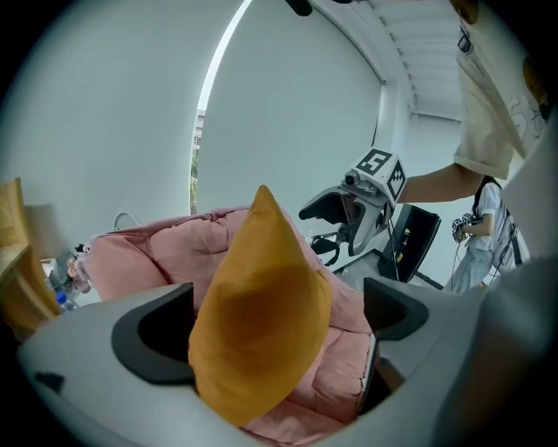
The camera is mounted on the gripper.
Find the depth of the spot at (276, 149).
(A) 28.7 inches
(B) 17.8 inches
A
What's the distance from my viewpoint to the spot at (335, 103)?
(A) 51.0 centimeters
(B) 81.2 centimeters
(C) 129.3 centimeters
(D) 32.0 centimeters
B
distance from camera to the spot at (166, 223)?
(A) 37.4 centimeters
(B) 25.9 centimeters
B
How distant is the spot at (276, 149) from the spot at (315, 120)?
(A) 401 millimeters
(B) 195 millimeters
A
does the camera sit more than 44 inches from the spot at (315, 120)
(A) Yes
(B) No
B
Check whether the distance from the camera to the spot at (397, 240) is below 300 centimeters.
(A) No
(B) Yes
B
